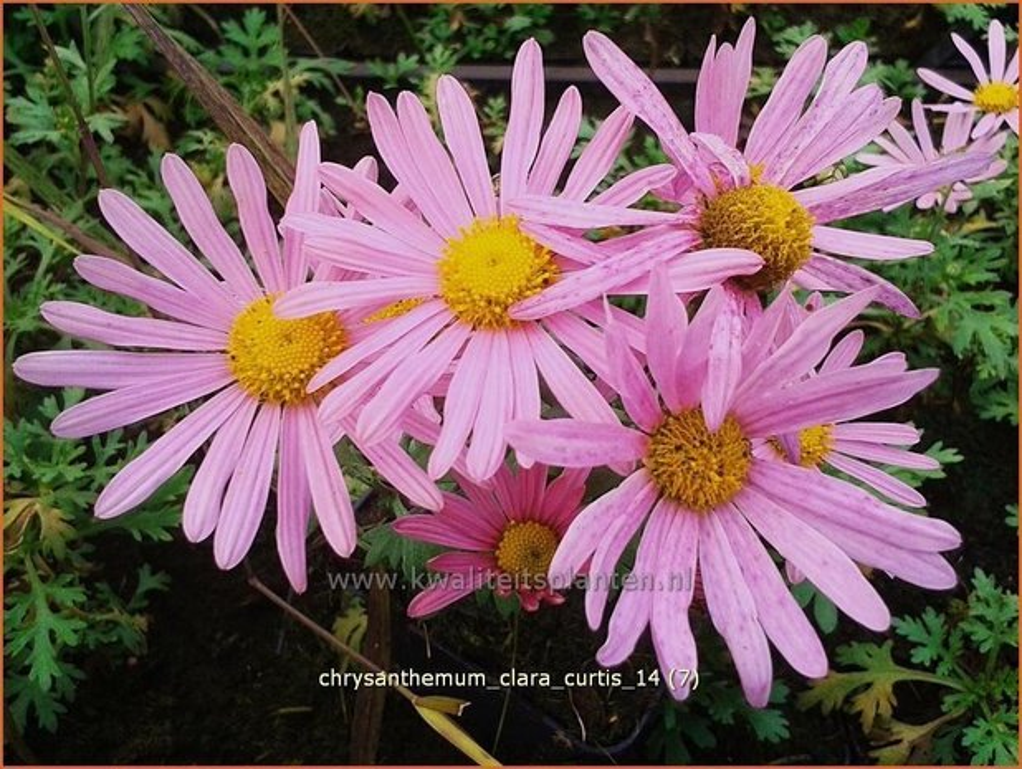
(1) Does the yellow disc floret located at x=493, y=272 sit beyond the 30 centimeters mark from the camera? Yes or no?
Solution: no
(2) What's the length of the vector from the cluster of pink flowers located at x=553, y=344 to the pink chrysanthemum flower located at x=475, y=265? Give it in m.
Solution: about 0.019 meters
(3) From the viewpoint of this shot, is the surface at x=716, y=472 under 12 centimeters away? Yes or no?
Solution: no
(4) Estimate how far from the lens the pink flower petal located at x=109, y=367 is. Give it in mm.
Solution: about 246 millimeters
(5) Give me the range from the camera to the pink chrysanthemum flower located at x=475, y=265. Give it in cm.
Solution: about 24.0 centimeters
